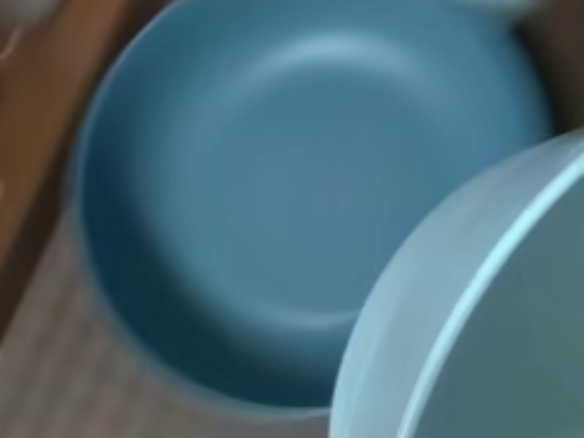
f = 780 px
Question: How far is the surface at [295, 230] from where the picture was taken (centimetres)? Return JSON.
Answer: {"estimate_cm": 36.8}

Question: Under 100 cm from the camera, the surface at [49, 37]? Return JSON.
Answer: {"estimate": true}

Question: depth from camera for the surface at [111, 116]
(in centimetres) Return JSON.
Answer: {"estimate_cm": 37.2}

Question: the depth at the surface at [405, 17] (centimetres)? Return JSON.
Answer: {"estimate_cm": 35.4}

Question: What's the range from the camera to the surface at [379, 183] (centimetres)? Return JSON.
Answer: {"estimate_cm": 36.5}

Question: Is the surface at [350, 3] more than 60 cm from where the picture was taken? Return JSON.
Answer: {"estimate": false}

